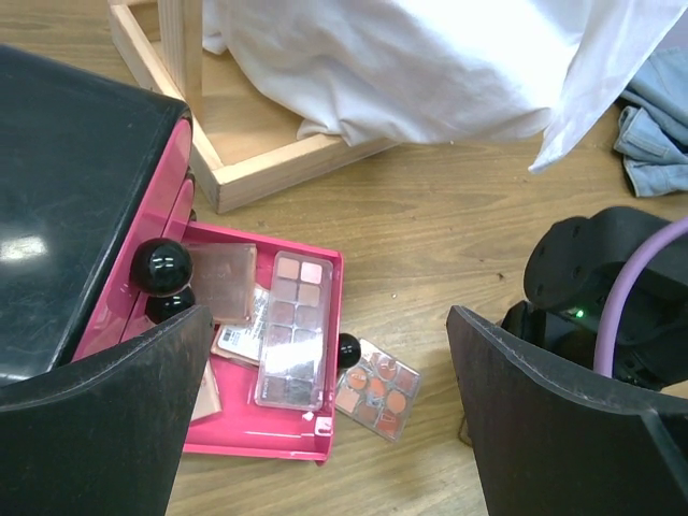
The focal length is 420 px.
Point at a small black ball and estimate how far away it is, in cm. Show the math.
Position in the image: (161, 263)
Endpoints: (161, 238), (161, 296)
Span in pixels = 296 - 238 = 58 px
Physical span ~ 2.9 cm
Distance = focal length * physical span / span in pixels = 420 * 2.9 / 58 = 21.0 cm
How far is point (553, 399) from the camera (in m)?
0.07
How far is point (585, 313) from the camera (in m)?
0.22
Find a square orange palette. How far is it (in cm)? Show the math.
Position in the image: (378, 389)
Endpoints: (346, 373), (411, 408)
Span in pixels = sqrt((411 - 346)**2 + (408 - 373)**2) = 74 px
Physical span ~ 6.7 cm
Distance = focal length * physical span / span in pixels = 420 * 6.7 / 74 = 38.0 cm
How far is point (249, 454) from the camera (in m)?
0.30
